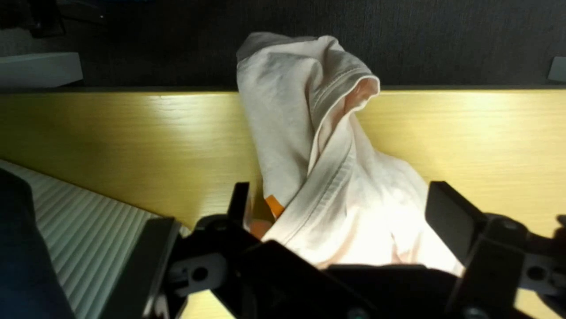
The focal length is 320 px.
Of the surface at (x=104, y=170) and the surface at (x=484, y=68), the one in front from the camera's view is the surface at (x=104, y=170).
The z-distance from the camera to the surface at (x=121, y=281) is 3.4 inches.
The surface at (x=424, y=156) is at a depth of 12.4 inches.
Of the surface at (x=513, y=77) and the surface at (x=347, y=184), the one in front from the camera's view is the surface at (x=347, y=184).
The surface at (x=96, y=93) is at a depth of 10.2 inches.
